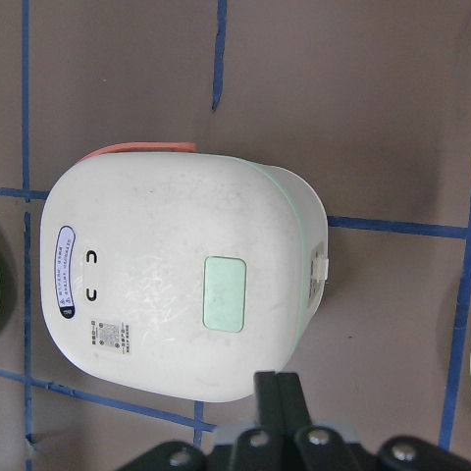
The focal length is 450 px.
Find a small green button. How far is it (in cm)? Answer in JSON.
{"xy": [226, 274], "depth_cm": 26.8}
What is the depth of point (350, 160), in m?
0.414
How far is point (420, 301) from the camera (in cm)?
40.9
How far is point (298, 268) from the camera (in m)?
0.275
